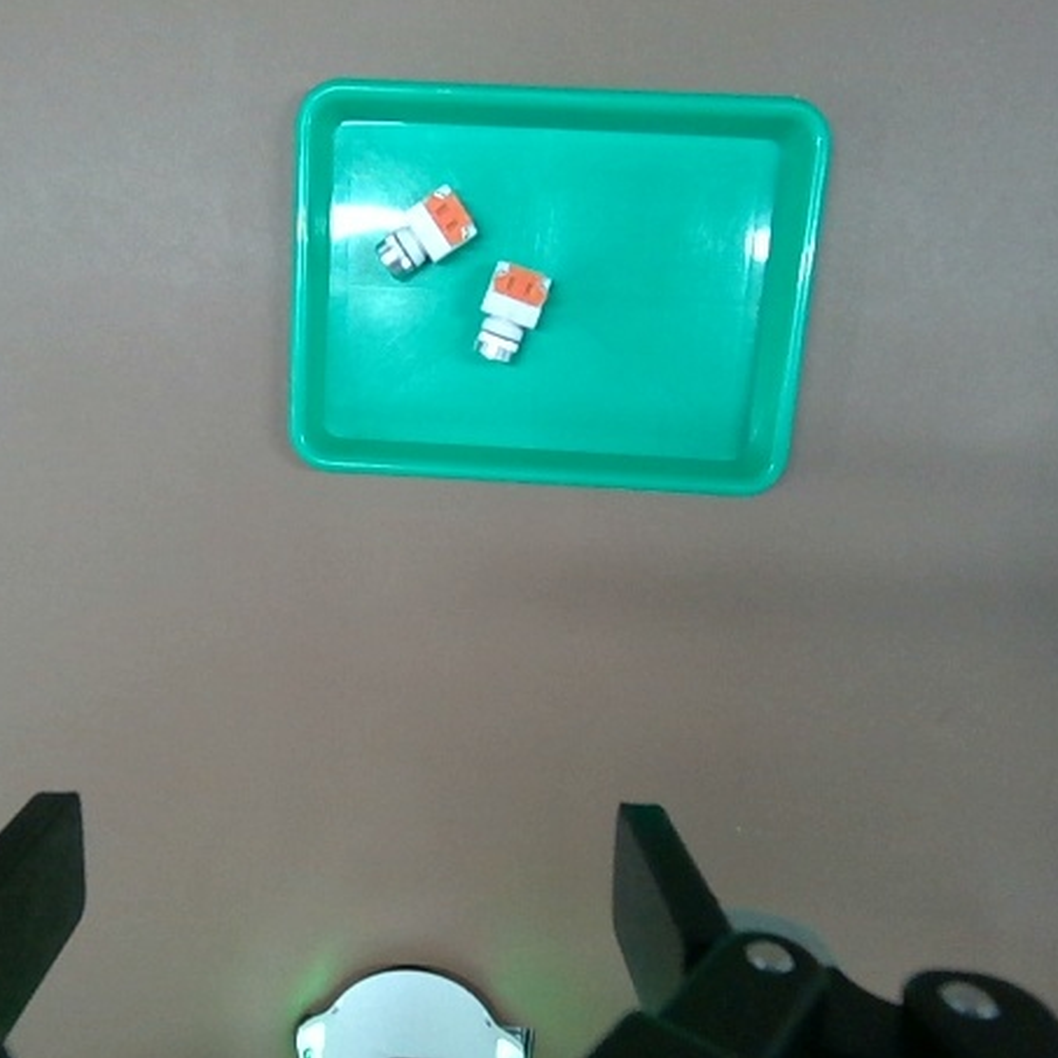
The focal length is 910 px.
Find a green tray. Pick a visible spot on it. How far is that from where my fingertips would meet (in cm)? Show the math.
Where the fingertips would meet: pixel (350, 856), depth ~ 16.4 cm
Green tray: pixel (666, 211), depth ~ 60.0 cm
Ahead = object depth - fingertip depth = 60.0 - 16.4 = 43.6 cm
Right of the fingertips ~ 18.3 cm
Down from the fingertips ~ -26.4 cm
Straight-line distance = sqrt(ahead**2 + right**2 + down**2) = sqrt(43.6**2 + 18.3**2 + (-26.4)**2) = 54.2 cm
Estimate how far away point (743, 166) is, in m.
0.590
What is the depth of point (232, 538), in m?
0.668
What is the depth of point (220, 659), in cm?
69.0
